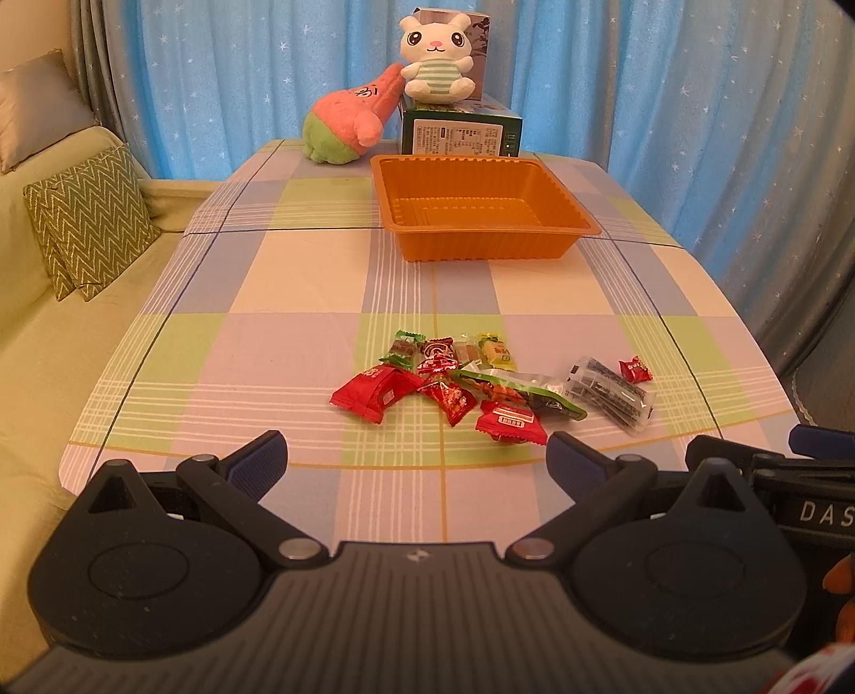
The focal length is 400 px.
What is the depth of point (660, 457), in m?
0.300
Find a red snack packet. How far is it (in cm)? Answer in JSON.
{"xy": [375, 388], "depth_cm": 31.0}
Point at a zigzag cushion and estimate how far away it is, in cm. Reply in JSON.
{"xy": [90, 208], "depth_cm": 82.8}
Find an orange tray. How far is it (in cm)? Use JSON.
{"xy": [447, 208], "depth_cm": 57.6}
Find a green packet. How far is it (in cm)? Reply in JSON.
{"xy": [538, 391], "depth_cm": 31.0}
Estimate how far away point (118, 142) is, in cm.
96.5
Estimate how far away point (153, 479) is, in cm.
8.1
